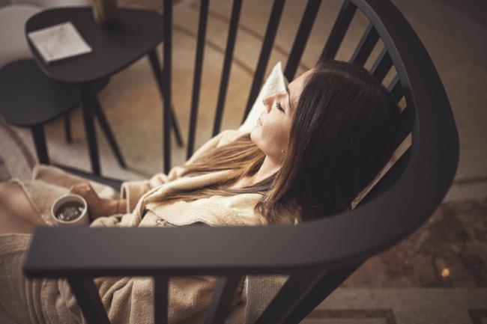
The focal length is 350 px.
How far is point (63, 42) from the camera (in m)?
1.077
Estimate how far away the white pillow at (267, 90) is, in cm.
76.7
